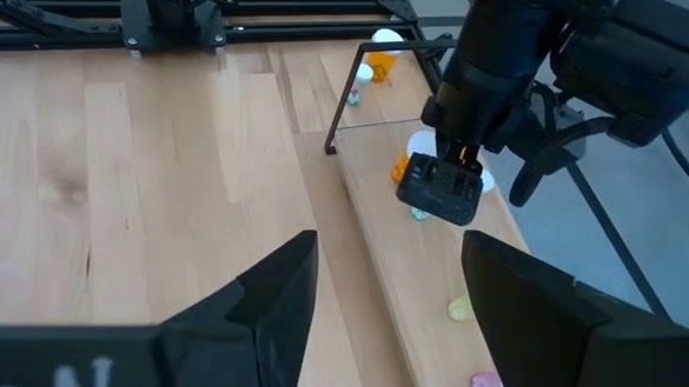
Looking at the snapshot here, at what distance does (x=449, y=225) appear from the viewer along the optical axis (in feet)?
1.485

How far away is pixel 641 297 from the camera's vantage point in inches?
63.16

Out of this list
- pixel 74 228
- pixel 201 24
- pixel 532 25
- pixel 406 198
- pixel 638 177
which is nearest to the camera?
pixel 532 25

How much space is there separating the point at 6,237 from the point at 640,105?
534mm

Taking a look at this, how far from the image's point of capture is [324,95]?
1.796 feet

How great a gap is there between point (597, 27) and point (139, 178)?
44.4 cm

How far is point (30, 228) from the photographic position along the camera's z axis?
38.6cm

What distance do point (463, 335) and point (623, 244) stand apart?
5.708ft

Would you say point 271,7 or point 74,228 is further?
point 271,7

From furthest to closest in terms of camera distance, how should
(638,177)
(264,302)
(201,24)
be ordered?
(638,177) → (201,24) → (264,302)

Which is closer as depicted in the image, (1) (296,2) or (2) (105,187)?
(2) (105,187)

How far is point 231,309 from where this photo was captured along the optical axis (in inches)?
2.51

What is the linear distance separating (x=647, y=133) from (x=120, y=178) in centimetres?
47.6

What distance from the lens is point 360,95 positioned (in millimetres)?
560

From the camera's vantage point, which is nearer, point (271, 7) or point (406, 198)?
point (406, 198)

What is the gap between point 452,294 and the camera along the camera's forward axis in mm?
416

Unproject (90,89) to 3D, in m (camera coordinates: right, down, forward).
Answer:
(-0.313, -0.128, 0.465)

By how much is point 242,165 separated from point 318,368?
24.9 cm

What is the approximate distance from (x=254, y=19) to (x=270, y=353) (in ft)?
1.940

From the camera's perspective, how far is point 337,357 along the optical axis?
404mm

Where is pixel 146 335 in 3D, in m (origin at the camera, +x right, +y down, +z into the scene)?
(-0.018, 0.013, 0.036)

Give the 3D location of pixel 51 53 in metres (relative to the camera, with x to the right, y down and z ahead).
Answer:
(-0.368, -0.176, 0.472)

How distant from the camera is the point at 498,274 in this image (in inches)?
3.33
